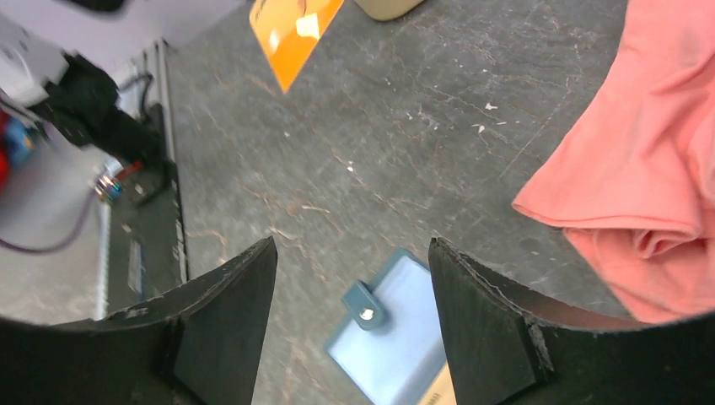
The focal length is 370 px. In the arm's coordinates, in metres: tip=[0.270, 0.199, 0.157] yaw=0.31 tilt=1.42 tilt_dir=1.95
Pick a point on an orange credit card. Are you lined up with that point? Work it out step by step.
Orange credit card: at (289, 21)
Going straight down, the gripper lands at: (426, 316)
Gap right in the picture ≈ -0.015 m
Gap up in the picture ≈ 0.097 m
Picture right, in the arm's axes = (cos(yaw), sin(yaw)) = (cos(0.31), sin(0.31)) = (0.952, 0.305)
Picture up, in the arm's axes = (-sin(yaw), cos(yaw)) = (-0.305, 0.952)
Move = gap right × picture right + gap up × picture up = -0.015 × (0.952, 0.305) + 0.097 × (-0.305, 0.952) = (-0.044, 0.088) m
Goal = tip + move = (0.270, 0.199) + (-0.044, 0.088) = (0.226, 0.287) m
Distance to move = √((-0.044)² + 0.088²) = 0.098 m
Lined up (within 0.02 m)? 0.098 ≥ 0.02, so no
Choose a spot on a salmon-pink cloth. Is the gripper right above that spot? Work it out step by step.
Salmon-pink cloth: at (621, 187)
Going straight down, the gripper lands at: (426, 316)
Gap right in the picture ≈ 0.133 m
Gap up in the picture ≈ 0.059 m
Picture right, in the arm's axes = (cos(yaw), sin(yaw)) = (cos(0.31), sin(0.31)) = (0.952, 0.305)
Picture up, in the arm's axes = (-sin(yaw), cos(yaw)) = (-0.305, 0.952)
Move = gap right × picture right + gap up × picture up = 0.133 × (0.952, 0.305) + 0.059 × (-0.305, 0.952) = (0.109, 0.097) m
Goal = tip + move = (0.270, 0.199) + (0.109, 0.097) = (0.379, 0.296) m
Distance to move = √(0.109² + 0.097²) = 0.146 m
Lined up (within 0.02 m)? 0.146 ≥ 0.02, so no
